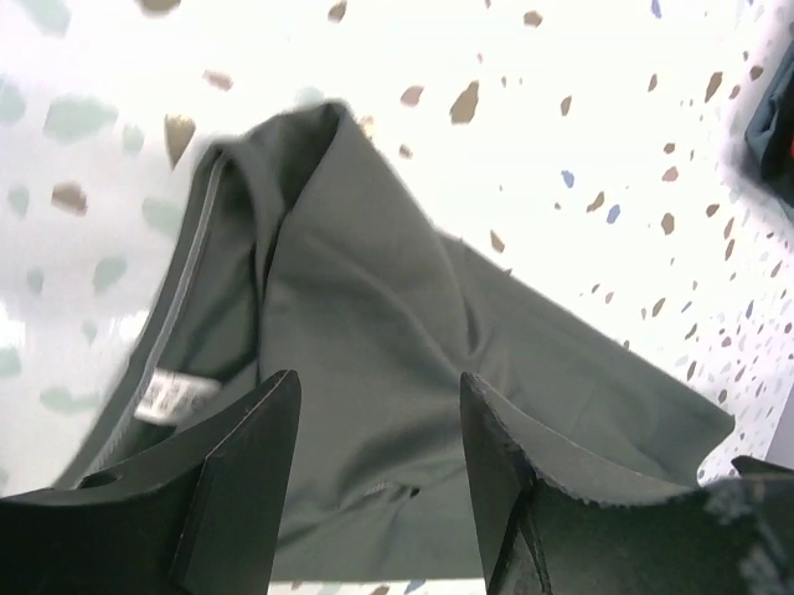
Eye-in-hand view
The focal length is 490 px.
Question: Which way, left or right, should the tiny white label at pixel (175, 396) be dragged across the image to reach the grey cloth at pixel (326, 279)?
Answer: Right.

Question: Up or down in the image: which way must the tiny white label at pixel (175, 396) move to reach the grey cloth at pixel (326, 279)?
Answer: Up.

